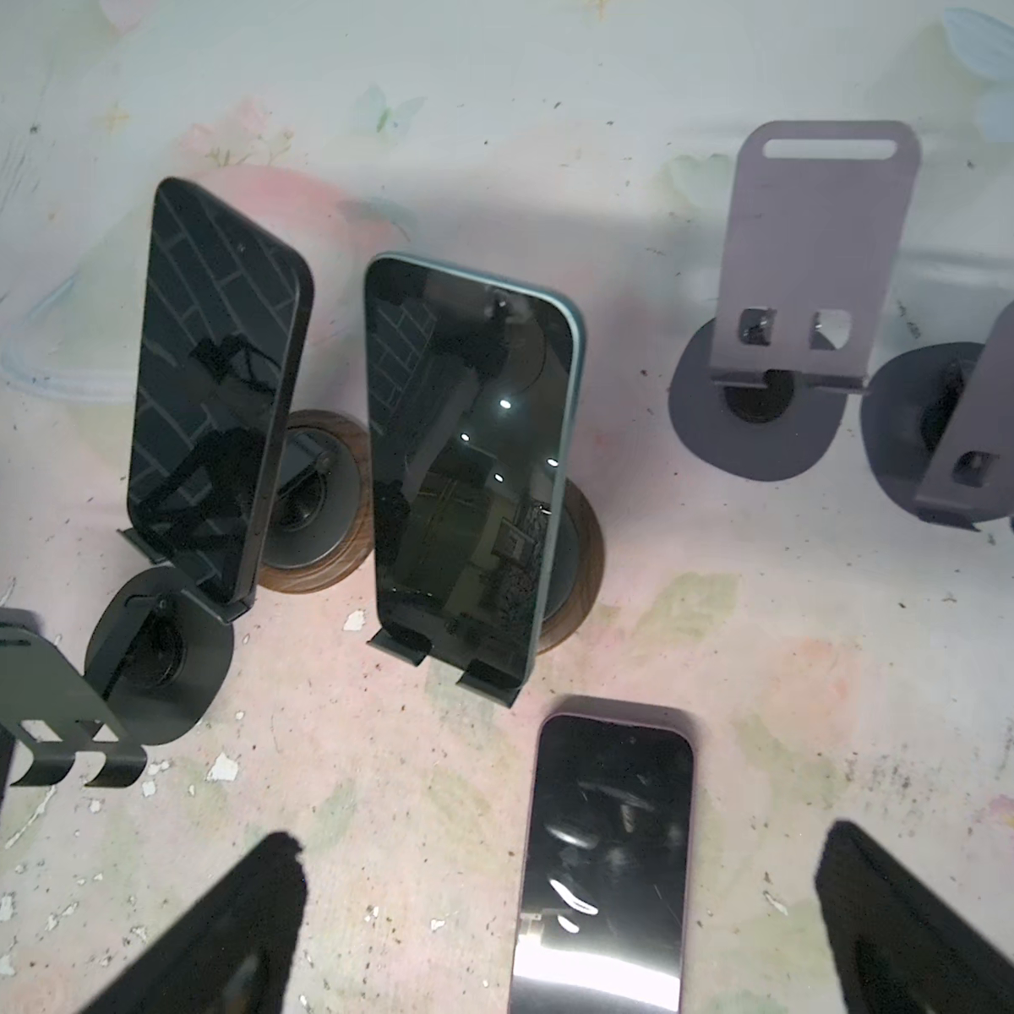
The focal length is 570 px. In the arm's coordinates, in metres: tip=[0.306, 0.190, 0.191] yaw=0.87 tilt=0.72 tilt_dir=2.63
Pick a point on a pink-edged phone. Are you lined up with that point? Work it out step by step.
Pink-edged phone: pixel (614, 776)
Spot straight below the gripper: (609, 742)
Gap right in the image: about 0.001 m
Gap up in the image: about -0.014 m
Image right, in the arm's axes = (cos(yaw), sin(yaw)) = (cos(0.87), sin(0.87)) = (0.645, 0.764)
Image up, in the arm's axes = (-sin(yaw), cos(yaw)) = (-0.764, 0.645)
Move = gap right * image right + gap up * image up = 0.001 * (0.645, 0.764) + (-0.014) * (-0.764, 0.645) = (0.011, -0.008) m
Goal = tip + move = (0.306, 0.190) + (0.011, -0.008) = (0.317, 0.182) m
Distance to move = sqrt(0.011^2 + (-0.008)^2) = 0.014 m
Lined up (within 0.02 m)? 0.014 < 0.02, so yes
